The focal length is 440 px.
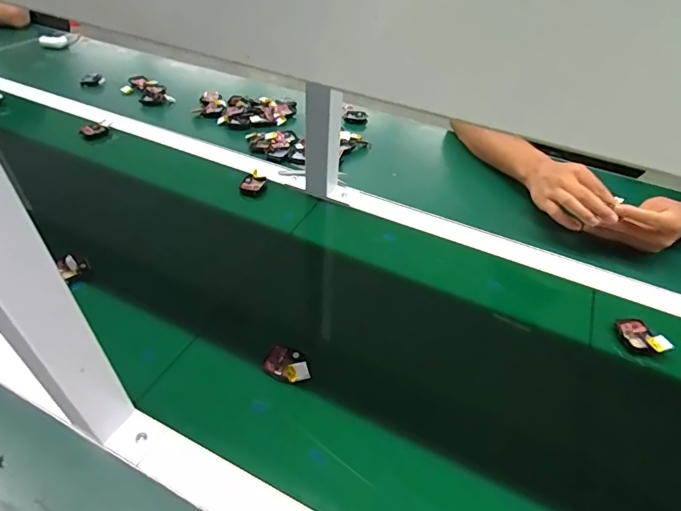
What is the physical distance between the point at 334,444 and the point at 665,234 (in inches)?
20.21

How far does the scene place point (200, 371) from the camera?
0.466 metres

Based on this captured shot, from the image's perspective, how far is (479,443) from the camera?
58.4 centimetres

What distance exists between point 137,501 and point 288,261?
1.636 ft

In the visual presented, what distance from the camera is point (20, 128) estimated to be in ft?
2.940

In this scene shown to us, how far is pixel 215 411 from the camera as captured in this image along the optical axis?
0.444m

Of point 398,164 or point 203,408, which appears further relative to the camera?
point 398,164

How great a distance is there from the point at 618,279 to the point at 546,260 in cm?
9.5

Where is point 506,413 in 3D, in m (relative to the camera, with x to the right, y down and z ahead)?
(0.223, 0.213, 0.592)

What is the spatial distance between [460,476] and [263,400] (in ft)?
0.654

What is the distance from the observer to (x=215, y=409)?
0.445 meters

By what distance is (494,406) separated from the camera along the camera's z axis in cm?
60.0

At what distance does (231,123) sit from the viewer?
829 millimetres

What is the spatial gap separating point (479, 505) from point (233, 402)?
0.248m

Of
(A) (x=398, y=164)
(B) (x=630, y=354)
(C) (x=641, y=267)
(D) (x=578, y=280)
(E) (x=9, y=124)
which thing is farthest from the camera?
(E) (x=9, y=124)

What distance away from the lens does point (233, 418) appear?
440mm

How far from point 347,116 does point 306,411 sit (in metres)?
0.631

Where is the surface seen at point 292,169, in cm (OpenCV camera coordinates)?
(-7.9, -14.2, 72.5)

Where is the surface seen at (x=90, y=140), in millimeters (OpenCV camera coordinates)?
(-447, -205, 785)

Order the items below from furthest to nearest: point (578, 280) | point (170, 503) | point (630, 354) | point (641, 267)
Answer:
point (641, 267), point (578, 280), point (630, 354), point (170, 503)

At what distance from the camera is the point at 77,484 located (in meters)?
0.373

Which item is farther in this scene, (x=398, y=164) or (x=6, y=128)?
(x=6, y=128)

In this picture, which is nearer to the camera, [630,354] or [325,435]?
[325,435]
